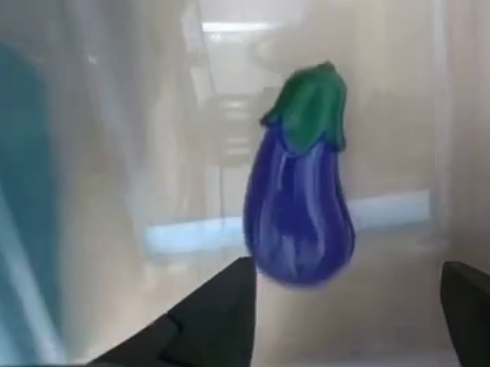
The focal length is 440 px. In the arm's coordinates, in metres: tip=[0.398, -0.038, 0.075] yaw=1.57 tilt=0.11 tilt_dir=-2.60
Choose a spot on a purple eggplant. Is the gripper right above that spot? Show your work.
Purple eggplant: pixel (300, 187)
Where the gripper would land: (342, 240)
Offset right in the picture ≈ -0.013 m
Offset up in the picture ≈ 0.017 m
Picture right, in the arm's axes = (cos(yaw), sin(yaw)) = (cos(1.57), sin(1.57)) = (0.001, 1.000)
Picture up, in the arm's axes = (-sin(yaw), cos(yaw)) = (-1.000, 0.001)
Move = offset right * picture right + offset up * picture up = -0.013 * (0.001, 1.000) + 0.017 * (-1.000, 0.001) = (-0.017, -0.013) m
New position = tip + move = (0.398, -0.038) + (-0.017, -0.013) = (0.381, -0.051) m
Distance to move = sqrt((-0.017)^2 + (-0.013)^2) = 0.021 m
Lined up (within 0.02 m)? 0.021 >= 0.02, so no
